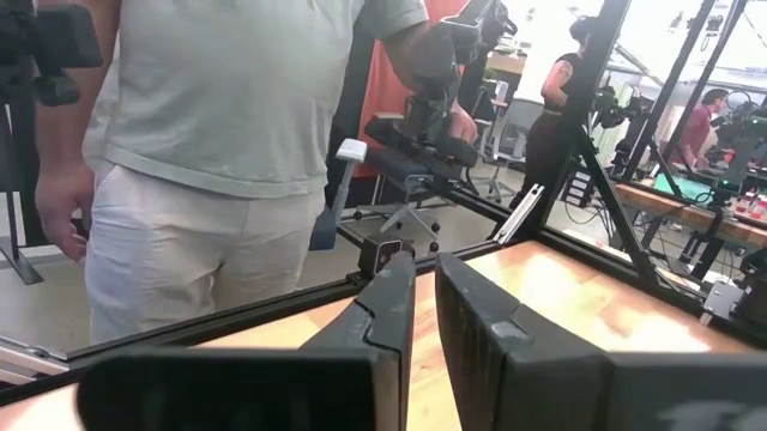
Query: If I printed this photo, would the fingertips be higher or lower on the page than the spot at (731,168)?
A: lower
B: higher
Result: A: lower
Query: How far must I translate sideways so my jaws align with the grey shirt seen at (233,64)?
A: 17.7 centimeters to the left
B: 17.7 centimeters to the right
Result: A: 17.7 centimeters to the left
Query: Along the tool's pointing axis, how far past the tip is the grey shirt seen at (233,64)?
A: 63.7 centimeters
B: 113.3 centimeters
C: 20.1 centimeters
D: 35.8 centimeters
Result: D: 35.8 centimeters
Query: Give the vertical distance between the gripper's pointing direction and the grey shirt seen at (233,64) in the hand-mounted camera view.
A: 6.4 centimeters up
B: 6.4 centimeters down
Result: A: 6.4 centimeters up
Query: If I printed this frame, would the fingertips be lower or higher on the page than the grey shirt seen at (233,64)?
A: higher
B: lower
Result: B: lower
